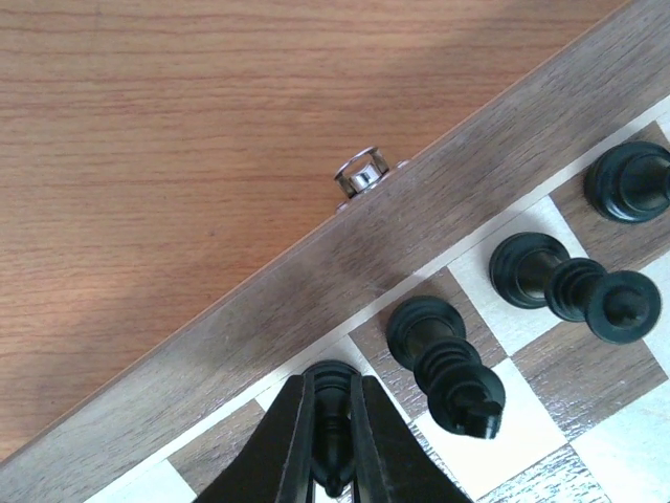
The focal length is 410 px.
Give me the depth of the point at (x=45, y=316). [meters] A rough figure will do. The camera is 0.13 meters from the point at (x=45, y=316).
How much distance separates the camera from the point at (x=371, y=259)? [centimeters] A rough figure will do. About 10 centimeters.
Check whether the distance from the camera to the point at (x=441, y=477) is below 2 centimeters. no
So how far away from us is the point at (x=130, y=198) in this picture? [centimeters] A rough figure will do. Its depth is about 13 centimeters.
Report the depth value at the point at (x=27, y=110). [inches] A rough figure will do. 5 inches from the camera.
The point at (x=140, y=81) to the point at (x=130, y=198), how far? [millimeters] Close to 36 millimeters.
